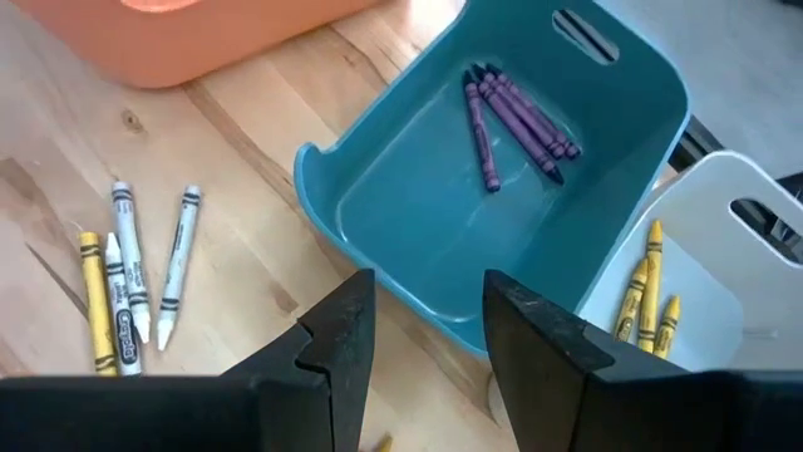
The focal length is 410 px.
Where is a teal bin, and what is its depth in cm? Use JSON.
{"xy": [503, 188], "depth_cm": 27.5}
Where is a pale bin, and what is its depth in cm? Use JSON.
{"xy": [715, 251], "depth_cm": 27.1}
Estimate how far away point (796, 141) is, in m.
1.483
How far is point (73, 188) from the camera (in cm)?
23.2
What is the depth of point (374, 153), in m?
0.261
